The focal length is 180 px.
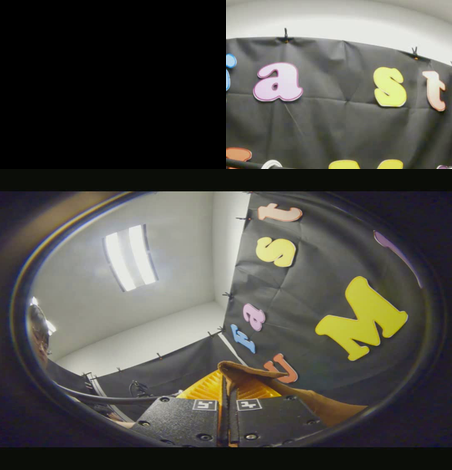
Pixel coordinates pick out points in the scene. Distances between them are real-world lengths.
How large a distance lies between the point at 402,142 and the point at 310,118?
412mm

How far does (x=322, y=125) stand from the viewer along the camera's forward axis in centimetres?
66.4

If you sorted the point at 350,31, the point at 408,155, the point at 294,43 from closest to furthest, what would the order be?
the point at 408,155 < the point at 294,43 < the point at 350,31

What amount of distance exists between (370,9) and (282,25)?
909 millimetres

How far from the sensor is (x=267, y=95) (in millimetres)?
678

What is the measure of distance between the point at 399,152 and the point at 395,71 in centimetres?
42.4

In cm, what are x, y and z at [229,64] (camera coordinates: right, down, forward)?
(-47.8, -13.0, 71.0)

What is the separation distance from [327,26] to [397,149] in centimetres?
120.0

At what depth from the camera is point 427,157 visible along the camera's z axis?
698 mm

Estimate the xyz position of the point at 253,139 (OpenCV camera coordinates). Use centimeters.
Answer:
(-31.1, 22.4, 57.3)

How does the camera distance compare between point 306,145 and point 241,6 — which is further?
point 241,6

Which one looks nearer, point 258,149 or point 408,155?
point 258,149

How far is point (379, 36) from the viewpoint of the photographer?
1471mm

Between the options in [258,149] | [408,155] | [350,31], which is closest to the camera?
[258,149]

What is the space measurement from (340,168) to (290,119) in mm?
282

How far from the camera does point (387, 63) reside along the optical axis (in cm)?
89.4

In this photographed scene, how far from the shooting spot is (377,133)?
0.70m

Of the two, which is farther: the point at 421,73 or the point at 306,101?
the point at 421,73

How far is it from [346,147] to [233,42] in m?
0.80

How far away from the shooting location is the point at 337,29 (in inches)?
57.60

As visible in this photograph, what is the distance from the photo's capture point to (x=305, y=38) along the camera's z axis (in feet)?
2.98

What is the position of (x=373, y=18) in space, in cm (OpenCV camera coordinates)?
(38.3, -73.9, 162.0)

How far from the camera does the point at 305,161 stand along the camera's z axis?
56.8 centimetres
